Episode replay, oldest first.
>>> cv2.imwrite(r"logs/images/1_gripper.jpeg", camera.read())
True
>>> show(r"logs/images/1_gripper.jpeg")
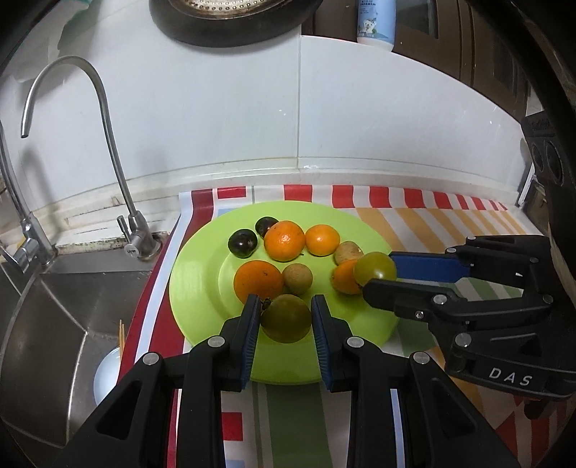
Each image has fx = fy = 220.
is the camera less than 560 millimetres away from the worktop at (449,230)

yep

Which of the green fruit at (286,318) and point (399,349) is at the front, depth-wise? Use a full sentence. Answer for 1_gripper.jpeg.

Of point (399,349) and the green fruit at (286,318), the one nearer the lens is the green fruit at (286,318).

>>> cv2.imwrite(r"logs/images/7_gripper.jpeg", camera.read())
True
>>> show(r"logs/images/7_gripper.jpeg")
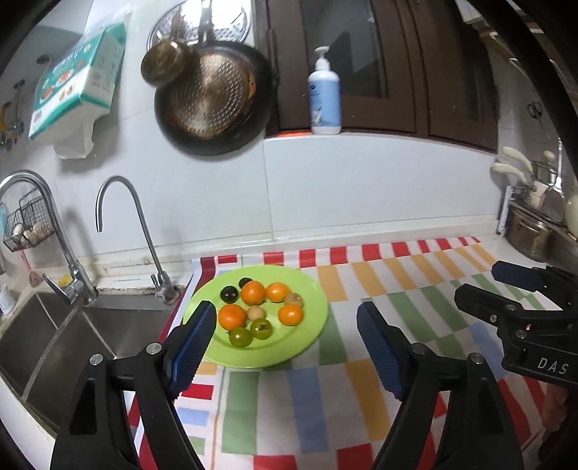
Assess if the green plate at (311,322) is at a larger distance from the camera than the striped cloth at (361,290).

nope

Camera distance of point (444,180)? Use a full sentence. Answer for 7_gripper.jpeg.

Relative to the camera, point (444,180) sits at a depth of 420 millimetres.

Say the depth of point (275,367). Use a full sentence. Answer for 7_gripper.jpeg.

The range from the camera to point (275,367) is 243 millimetres.

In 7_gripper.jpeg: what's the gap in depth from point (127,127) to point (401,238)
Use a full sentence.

Point (401,238) is more remote from the camera than point (127,127) by 144 millimetres.

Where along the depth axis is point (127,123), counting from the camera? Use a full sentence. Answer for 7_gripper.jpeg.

The camera's distance to point (127,123) comes out to 315 millimetres.

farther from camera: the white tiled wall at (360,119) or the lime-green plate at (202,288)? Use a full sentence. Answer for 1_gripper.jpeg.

Between the white tiled wall at (360,119) and the lime-green plate at (202,288), the object deeper in the scene is the white tiled wall.

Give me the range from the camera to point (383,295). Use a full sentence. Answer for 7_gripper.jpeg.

The range from the camera to point (383,295) is 341 millimetres.

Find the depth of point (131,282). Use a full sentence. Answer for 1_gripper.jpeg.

In camera coordinates, point (131,282) has a depth of 227 millimetres.

